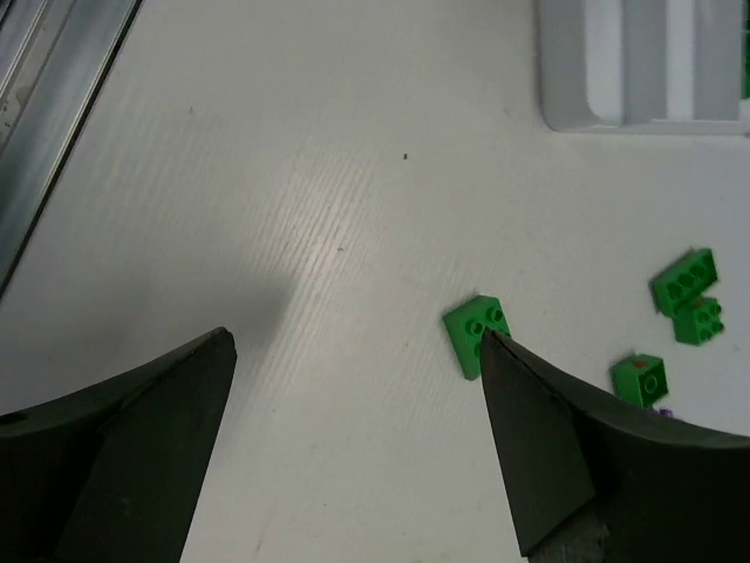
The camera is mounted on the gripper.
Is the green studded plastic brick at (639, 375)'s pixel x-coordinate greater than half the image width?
yes
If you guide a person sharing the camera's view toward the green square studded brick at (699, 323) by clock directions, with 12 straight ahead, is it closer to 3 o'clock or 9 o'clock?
3 o'clock
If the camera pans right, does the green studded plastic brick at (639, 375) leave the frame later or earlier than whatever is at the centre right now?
later
